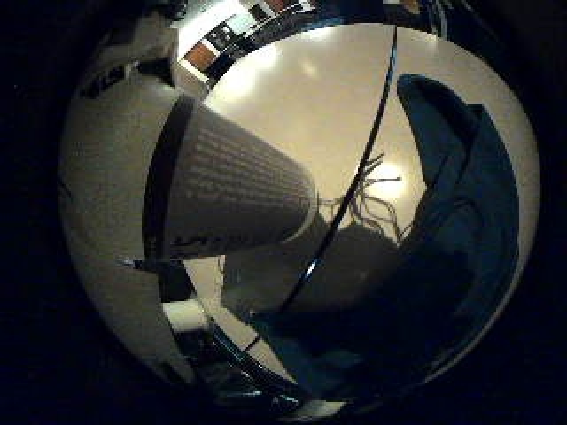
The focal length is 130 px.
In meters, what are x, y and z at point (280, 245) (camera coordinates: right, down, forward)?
(-0.022, 0.073, 0.135)

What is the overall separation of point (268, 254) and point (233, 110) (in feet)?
1.141

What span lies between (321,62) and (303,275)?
0.352 metres

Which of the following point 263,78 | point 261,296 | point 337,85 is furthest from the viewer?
point 263,78

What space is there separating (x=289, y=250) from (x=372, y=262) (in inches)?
3.26

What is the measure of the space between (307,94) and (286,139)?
88 mm

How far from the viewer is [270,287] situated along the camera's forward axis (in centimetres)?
12.3

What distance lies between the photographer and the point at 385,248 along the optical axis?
97 millimetres

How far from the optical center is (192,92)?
83.21 inches

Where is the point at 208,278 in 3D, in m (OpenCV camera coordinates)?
(-0.170, 0.183, 0.172)

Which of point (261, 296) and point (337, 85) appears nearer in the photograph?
point (261, 296)

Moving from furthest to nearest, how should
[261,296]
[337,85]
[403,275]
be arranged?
[337,85], [261,296], [403,275]

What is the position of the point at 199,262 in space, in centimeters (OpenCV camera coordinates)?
(-20.3, 16.9, 19.4)

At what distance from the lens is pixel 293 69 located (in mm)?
247

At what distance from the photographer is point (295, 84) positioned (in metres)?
0.221

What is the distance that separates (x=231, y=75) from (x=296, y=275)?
0.800 metres

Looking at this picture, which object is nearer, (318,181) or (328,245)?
(328,245)

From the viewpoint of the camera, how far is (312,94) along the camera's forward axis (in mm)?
190

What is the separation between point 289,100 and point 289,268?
24.6 cm

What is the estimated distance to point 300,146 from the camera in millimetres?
167

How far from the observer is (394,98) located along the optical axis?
133mm

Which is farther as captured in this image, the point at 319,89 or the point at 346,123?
the point at 319,89

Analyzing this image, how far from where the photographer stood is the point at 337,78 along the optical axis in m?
0.179
